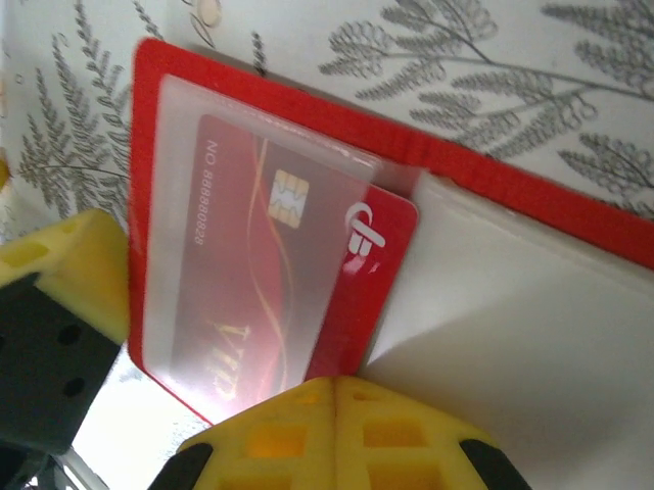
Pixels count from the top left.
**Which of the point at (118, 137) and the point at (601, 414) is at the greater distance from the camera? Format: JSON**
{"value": "point at (118, 137)"}

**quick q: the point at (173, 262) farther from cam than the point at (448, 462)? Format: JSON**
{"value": true}

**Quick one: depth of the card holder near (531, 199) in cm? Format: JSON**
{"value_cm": 6.7}

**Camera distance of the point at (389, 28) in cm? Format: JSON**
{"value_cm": 7.4}

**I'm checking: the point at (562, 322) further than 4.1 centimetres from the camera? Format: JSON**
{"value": true}

